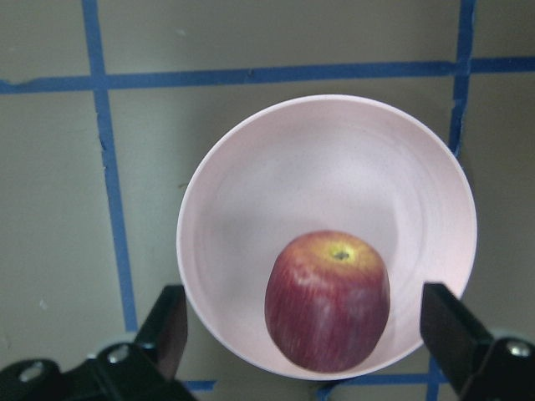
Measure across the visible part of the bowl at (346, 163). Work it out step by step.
True size ~ 19.5 cm
Edges: (233, 351), (416, 119)
Size in the image = sqrt((416 - 233)**2 + (351 - 119)**2) = 295 px
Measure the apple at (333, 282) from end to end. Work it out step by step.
True size ~ 8.5 cm
Edges: (305, 368), (350, 234)
Size in the image = sqrt((350 - 305)**2 + (368 - 234)**2) = 141 px
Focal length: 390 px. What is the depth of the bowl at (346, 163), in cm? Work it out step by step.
Distance from the camera = focal length * true size / size in the image = 390 * 19.5 / 295 = 25.8 cm
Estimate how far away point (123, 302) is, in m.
0.299
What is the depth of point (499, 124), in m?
0.260
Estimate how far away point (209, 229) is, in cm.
27.0
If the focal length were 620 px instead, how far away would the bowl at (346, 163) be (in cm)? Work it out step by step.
Distance from the camera = focal length * true size / size in the image = 620 * 19.5 / 295 = 41.0 cm
